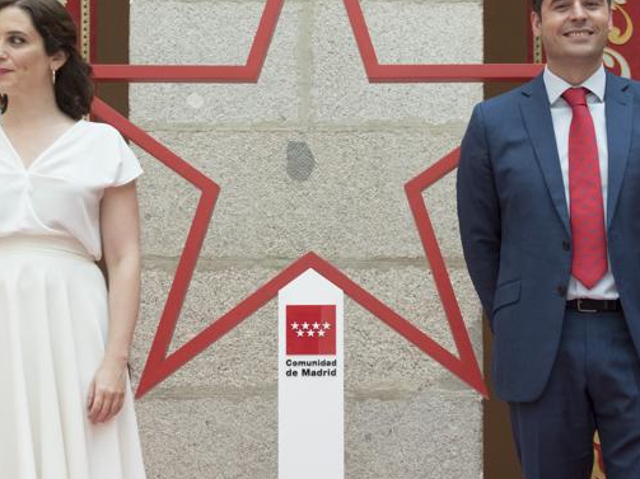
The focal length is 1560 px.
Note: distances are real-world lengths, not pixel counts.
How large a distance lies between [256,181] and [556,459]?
1272 mm

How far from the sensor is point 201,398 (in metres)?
4.23

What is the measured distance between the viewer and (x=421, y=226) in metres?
4.25

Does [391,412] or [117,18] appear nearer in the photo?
[391,412]

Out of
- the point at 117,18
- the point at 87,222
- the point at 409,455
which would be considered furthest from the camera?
the point at 117,18

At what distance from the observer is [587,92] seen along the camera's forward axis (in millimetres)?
3516

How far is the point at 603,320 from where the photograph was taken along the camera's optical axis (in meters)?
3.38

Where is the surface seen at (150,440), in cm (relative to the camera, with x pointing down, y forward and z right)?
(54, 423, -46)

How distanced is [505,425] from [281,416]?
218cm

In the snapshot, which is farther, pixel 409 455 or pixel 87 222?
pixel 409 455

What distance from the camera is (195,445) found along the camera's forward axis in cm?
422

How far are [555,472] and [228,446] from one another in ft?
3.60

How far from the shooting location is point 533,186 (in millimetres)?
3456

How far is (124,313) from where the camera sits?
3.43 meters

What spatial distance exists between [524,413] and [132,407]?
0.87 meters

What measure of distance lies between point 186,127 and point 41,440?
1.20m

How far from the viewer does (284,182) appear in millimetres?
4277

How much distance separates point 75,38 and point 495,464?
10.6ft

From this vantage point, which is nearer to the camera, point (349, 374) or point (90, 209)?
point (90, 209)

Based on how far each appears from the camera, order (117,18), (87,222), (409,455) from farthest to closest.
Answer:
(117,18)
(409,455)
(87,222)

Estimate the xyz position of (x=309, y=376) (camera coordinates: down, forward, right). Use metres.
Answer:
(0.37, 4.16, -0.03)

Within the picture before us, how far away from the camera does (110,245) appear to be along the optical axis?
353cm

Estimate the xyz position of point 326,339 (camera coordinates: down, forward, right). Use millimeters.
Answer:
(269, 4173, 17)
